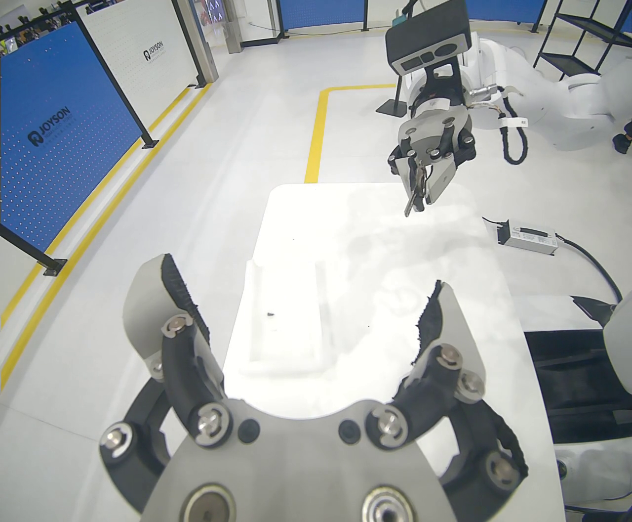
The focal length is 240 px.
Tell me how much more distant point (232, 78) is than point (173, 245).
1.62 m
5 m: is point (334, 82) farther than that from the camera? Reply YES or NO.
NO
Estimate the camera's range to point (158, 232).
1.63 m
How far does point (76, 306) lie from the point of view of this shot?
1.36 m
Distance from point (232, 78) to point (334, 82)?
1.50 m
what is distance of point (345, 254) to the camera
0.59 m
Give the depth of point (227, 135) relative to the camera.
2.27 m
